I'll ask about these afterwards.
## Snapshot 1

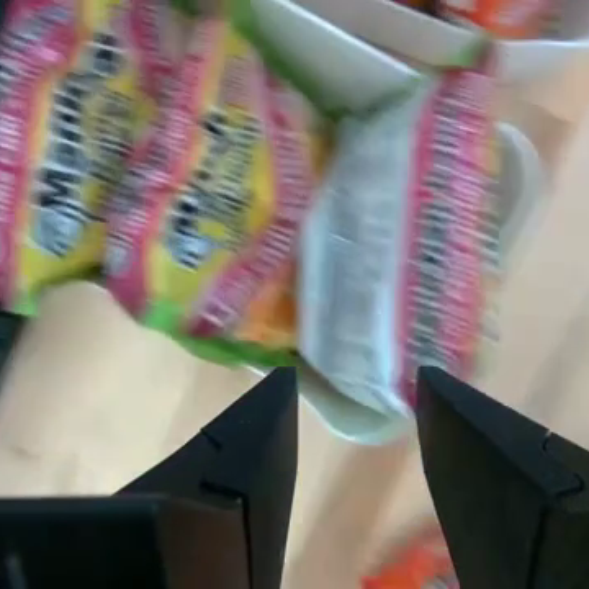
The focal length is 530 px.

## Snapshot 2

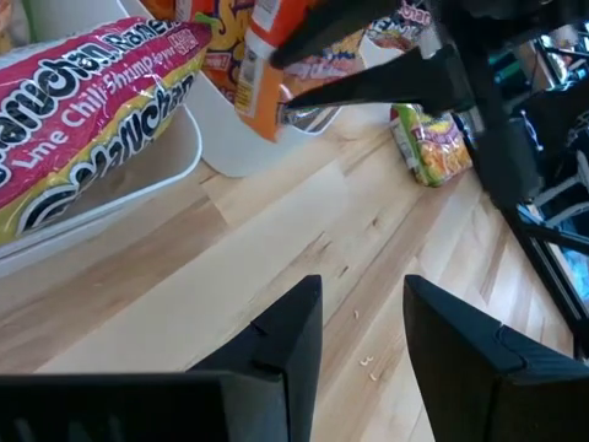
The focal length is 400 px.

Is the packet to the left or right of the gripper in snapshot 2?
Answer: Left.
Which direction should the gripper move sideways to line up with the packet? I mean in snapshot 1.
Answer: Right.
